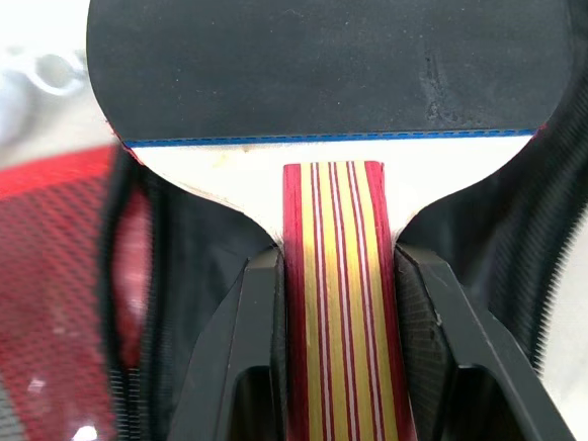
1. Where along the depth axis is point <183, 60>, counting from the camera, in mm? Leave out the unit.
106
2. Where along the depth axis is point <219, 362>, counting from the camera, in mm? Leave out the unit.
61
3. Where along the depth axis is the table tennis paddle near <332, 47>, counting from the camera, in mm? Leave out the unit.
104
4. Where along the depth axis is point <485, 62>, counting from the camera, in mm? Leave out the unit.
104
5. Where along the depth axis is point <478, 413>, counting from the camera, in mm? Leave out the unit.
60
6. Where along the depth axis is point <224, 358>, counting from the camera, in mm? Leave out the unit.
61
